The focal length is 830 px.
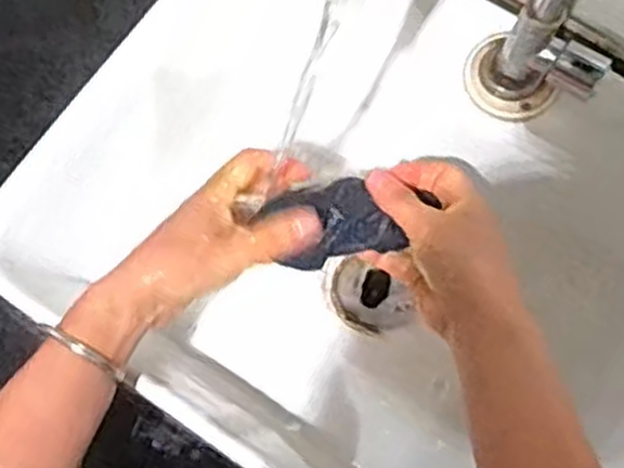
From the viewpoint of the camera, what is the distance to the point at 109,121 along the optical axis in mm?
590

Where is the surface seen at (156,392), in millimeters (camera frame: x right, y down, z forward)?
(-99, 101, 511)

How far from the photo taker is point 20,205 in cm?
55.0

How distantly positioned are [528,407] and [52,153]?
1.151 feet

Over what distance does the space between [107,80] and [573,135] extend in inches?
13.54

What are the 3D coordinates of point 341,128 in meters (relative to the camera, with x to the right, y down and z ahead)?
(0.022, -0.086, 0.705)

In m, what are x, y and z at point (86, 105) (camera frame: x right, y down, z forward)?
(-0.161, -0.090, 0.582)

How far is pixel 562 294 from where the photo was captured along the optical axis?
2.143 ft

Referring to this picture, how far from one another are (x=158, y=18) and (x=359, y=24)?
0.150 metres

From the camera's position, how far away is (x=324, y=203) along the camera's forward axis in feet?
1.699

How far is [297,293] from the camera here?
0.661m

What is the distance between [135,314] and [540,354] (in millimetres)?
223

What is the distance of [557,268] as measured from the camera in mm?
651

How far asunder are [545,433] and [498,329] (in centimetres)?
6.2

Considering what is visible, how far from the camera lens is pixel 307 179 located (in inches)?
21.02

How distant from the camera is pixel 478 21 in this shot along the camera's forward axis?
24.24 inches

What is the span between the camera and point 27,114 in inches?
27.95
